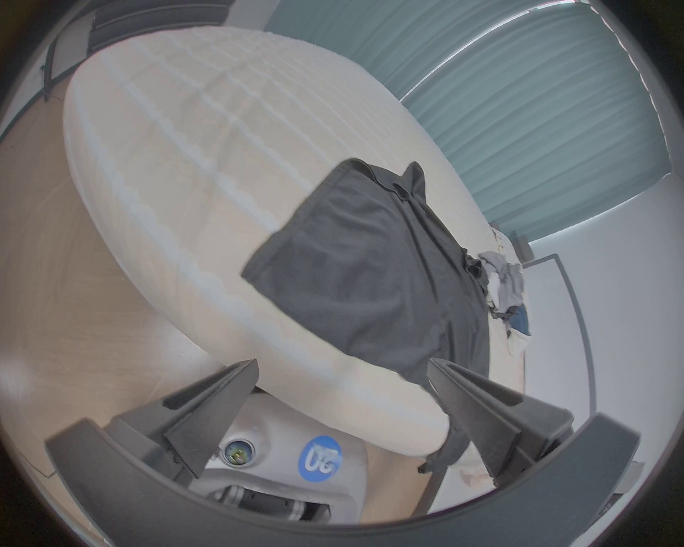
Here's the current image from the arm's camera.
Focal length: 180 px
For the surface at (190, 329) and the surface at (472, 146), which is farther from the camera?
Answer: the surface at (472, 146)
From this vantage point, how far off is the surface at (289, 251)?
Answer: roughly 15.7 cm
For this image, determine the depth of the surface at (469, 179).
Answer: roughly 125.5 cm
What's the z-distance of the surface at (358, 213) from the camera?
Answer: roughly 23.3 cm
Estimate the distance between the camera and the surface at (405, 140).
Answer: roughly 50.9 cm
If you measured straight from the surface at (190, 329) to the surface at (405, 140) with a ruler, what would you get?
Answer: roughly 70.3 cm
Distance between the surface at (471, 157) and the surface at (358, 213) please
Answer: roughly 159.9 cm
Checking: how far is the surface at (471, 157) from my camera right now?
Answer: roughly 112.6 cm
